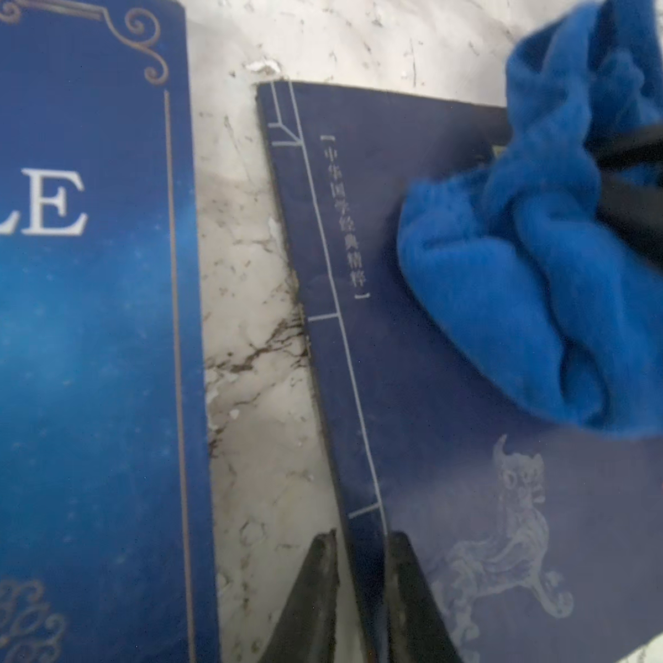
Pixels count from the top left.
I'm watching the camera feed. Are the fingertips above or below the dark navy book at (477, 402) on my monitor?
Below
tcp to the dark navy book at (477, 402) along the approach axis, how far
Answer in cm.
3.5 centimetres
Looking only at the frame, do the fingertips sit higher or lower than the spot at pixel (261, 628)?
Higher
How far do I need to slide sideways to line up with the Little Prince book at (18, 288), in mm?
69 millimetres left
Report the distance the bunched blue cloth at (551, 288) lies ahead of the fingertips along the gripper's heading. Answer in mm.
32 millimetres
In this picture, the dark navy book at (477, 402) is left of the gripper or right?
Right
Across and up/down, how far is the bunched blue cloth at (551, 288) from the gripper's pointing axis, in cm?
5.4 centimetres right; 5.4 centimetres up
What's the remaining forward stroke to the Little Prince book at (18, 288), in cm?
1.1 centimetres
